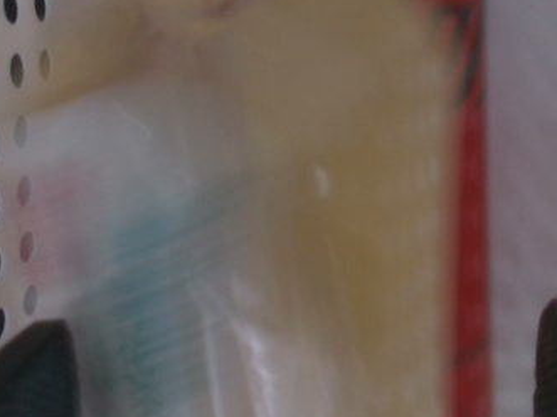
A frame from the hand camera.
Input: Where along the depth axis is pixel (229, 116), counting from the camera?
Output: 22.0 centimetres
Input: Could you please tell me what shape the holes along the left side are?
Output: Round to oval
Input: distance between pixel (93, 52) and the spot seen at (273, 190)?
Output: 6.7 centimetres
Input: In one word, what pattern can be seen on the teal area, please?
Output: Striped
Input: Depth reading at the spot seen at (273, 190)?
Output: 21.8 centimetres
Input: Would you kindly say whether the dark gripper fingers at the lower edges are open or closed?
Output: Open, spread apart
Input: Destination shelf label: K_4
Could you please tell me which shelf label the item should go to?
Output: The item should go to the shelf labelled K_4.
